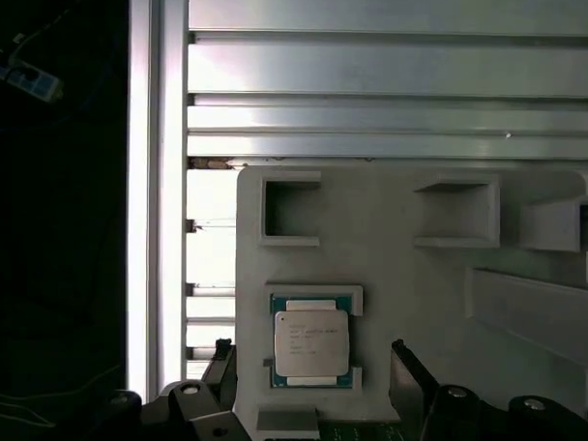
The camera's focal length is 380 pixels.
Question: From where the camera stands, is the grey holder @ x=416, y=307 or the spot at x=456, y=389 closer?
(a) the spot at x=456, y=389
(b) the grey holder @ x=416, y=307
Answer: (a) the spot at x=456, y=389

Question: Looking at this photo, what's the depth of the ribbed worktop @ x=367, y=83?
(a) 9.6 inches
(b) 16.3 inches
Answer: (a) 9.6 inches

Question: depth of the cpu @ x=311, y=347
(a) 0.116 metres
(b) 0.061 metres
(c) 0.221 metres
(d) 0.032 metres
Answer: (c) 0.221 metres

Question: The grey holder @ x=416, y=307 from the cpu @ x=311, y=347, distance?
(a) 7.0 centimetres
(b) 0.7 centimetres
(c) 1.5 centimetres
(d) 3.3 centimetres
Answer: (a) 7.0 centimetres

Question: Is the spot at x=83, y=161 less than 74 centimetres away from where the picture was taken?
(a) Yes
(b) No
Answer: (b) No

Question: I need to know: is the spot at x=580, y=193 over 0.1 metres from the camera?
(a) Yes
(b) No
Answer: (a) Yes

